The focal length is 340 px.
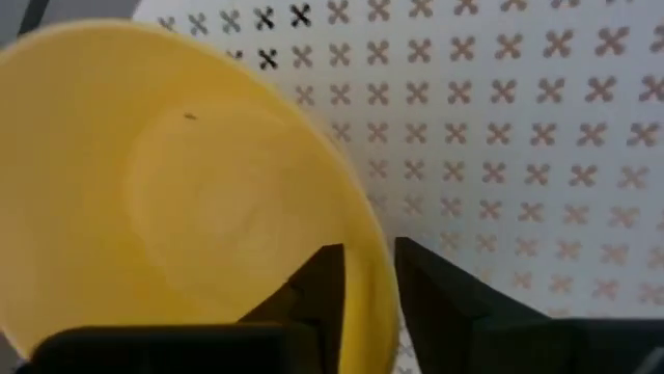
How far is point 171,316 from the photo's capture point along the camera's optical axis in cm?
14.4

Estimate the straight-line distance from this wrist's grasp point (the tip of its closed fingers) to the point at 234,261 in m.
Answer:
0.069

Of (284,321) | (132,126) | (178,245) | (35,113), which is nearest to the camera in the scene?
(284,321)

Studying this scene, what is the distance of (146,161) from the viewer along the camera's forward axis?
0.141 metres

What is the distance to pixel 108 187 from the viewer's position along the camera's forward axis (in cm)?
14.0

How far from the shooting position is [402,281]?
0.095 m

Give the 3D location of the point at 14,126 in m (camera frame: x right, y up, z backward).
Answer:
(-0.103, 0.021, -0.107)

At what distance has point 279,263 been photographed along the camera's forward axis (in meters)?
0.145

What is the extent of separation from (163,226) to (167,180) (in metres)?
0.022

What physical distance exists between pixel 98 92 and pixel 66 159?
32mm

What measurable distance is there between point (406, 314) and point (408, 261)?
1.6 cm

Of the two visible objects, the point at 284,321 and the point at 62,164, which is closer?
the point at 284,321

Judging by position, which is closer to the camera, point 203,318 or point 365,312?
point 365,312

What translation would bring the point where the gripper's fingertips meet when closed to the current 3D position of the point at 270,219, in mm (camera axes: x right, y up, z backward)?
(-37, 7, -32)

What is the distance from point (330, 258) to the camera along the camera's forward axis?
88 millimetres

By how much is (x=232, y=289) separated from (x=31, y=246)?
0.075 meters

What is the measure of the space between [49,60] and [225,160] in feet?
0.201

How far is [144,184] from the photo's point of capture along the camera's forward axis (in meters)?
0.144

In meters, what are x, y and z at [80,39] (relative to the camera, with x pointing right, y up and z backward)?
(-0.070, 0.041, -0.092)

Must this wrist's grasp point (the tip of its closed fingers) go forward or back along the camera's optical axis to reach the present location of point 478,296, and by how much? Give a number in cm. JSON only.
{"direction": "back", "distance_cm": 4.3}

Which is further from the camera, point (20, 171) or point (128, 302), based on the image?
point (128, 302)

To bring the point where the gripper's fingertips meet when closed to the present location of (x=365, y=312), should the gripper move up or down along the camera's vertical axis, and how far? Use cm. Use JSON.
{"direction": "down", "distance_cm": 2.0}

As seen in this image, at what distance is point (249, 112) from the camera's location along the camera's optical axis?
127 mm

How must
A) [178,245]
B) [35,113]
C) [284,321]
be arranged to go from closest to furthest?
[284,321], [35,113], [178,245]

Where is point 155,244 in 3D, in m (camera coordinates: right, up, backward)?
(-0.081, -0.025, -0.151)

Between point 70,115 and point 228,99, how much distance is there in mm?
54

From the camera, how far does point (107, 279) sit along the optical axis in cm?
13.8
